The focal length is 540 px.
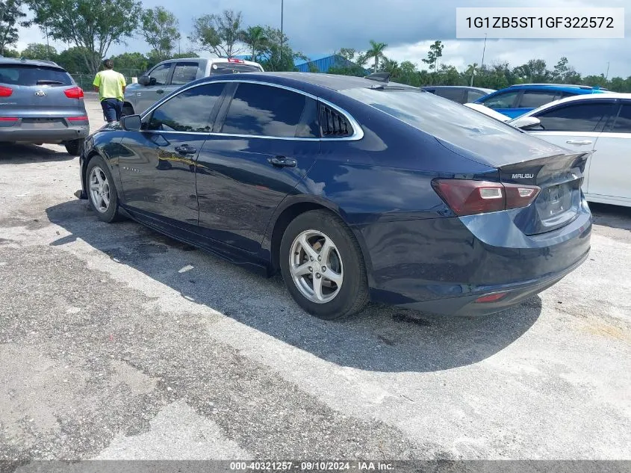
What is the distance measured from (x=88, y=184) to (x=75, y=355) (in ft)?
10.5

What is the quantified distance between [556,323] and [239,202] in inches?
94.2

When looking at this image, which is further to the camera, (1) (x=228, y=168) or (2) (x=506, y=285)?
(1) (x=228, y=168)

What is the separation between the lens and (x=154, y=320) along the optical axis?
3562 mm

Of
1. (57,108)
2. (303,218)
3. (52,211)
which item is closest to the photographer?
(303,218)

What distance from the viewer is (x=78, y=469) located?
2.24 meters

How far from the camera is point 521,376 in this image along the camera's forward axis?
3045 millimetres

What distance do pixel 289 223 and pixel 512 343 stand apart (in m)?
1.65

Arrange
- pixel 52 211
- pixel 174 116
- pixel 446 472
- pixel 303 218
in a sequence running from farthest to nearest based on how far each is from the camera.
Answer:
pixel 52 211
pixel 174 116
pixel 303 218
pixel 446 472

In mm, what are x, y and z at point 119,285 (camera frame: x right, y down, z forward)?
(-1501, 371, 4117)

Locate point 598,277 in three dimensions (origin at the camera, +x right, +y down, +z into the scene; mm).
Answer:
(2435, 353, 4637)

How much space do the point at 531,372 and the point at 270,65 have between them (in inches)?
1701

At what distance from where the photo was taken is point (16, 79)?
8.90 metres

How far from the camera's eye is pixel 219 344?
329cm

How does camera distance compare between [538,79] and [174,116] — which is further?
[538,79]

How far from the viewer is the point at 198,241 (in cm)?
442

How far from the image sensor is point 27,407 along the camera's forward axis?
2.62 metres

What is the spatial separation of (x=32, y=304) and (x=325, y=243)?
208 centimetres

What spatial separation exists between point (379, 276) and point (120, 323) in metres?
1.70

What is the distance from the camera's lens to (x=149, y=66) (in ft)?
161

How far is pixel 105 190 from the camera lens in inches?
221

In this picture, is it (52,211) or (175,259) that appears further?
(52,211)

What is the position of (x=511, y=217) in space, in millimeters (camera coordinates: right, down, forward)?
(1096, -104, 3006)
